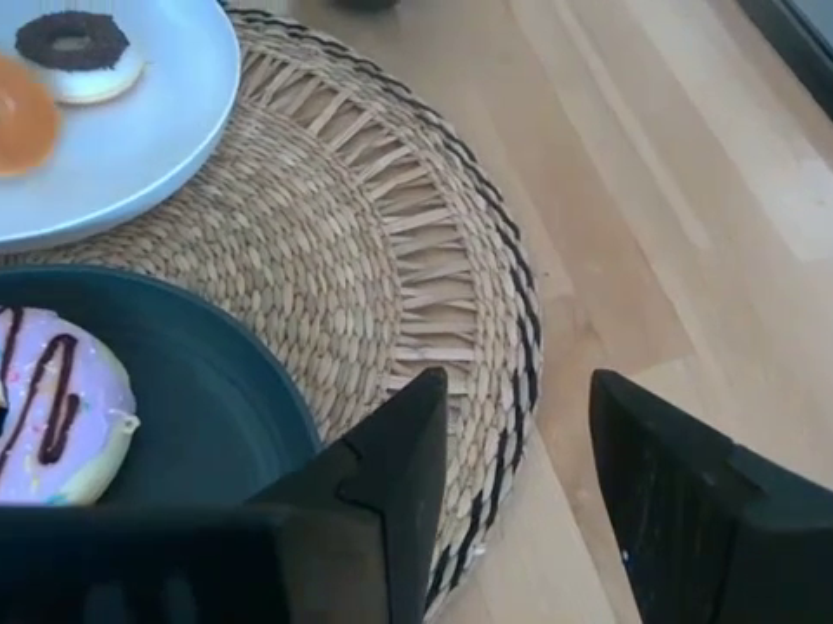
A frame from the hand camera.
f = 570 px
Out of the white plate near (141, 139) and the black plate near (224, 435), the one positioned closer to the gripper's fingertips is the black plate.
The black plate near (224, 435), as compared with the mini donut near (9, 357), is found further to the right in the image.
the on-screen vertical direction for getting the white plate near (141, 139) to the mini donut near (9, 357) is down
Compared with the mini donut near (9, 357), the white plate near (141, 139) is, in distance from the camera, farther.
